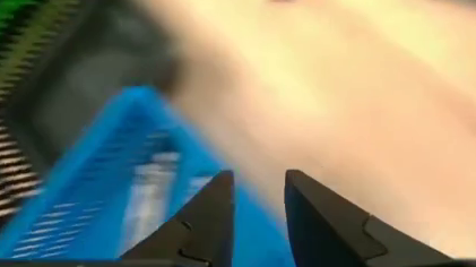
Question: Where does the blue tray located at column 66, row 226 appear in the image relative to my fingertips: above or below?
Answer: below

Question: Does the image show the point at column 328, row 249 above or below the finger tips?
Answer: below

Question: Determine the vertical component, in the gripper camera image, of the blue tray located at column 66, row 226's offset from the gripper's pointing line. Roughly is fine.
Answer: 0.08m down

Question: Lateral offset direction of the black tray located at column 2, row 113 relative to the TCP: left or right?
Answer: left

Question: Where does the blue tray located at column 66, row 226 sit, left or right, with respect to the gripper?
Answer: left

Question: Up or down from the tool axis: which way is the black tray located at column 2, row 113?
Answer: down

